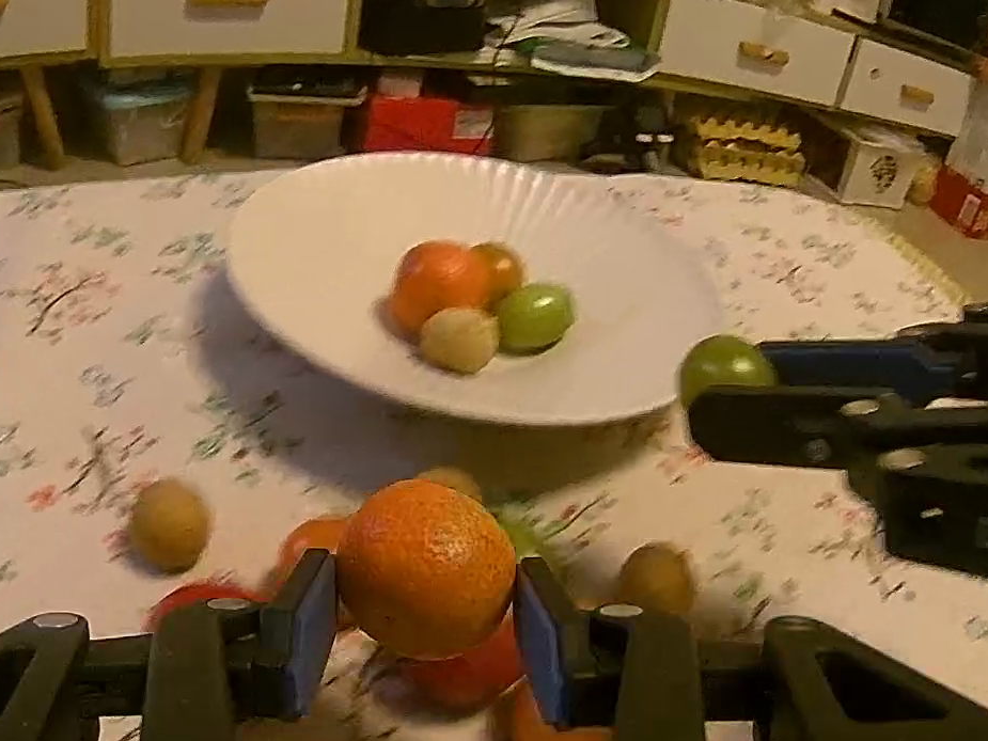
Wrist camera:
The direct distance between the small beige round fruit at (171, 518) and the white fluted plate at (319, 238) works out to 16.5 cm.
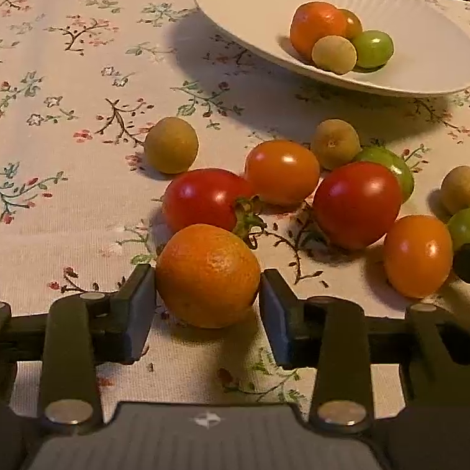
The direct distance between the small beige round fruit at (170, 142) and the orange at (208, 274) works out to 8.4 cm.
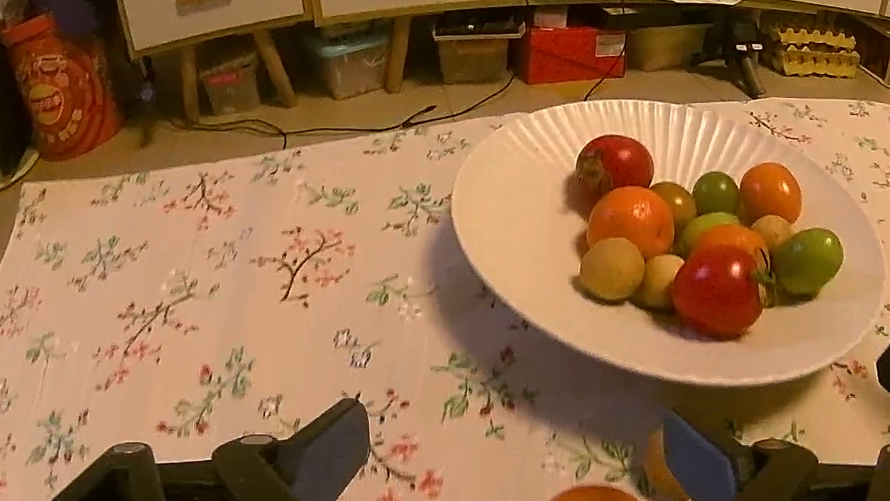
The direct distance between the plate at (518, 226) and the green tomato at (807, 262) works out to 13.2 cm.
